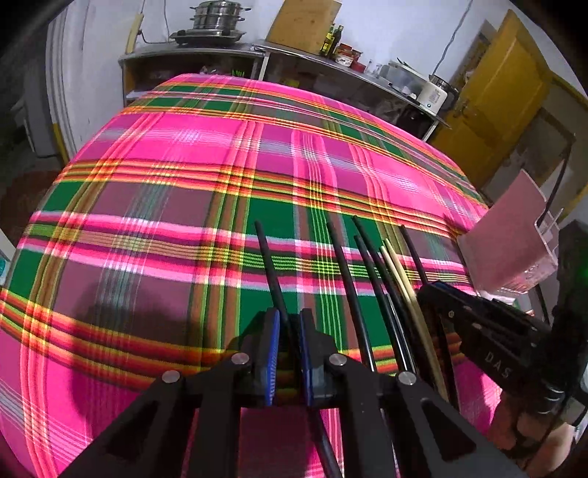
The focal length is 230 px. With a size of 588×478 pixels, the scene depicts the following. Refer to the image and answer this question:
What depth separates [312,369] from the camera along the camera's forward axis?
2.95 inches

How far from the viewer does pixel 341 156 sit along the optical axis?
0.812ft

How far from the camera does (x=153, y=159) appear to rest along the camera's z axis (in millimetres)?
163

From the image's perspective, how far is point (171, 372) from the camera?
6.7cm

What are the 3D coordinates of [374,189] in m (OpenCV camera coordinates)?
(0.091, -0.074, 0.228)

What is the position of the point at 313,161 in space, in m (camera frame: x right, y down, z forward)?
(0.023, -0.100, 0.221)

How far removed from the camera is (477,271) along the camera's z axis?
20.8cm

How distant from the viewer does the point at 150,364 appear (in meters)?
0.092

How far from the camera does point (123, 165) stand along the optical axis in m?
0.149

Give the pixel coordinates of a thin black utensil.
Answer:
[558,176]

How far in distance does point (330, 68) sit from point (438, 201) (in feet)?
4.270

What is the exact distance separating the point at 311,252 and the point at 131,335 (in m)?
0.128

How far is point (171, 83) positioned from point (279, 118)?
0.247m

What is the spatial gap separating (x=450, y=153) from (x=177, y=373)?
183.1cm

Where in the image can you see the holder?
(506,235)

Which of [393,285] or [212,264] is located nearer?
[212,264]

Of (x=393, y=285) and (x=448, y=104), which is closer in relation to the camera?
(x=393, y=285)

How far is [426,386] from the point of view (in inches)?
2.25

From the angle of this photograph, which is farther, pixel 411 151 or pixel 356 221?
pixel 411 151
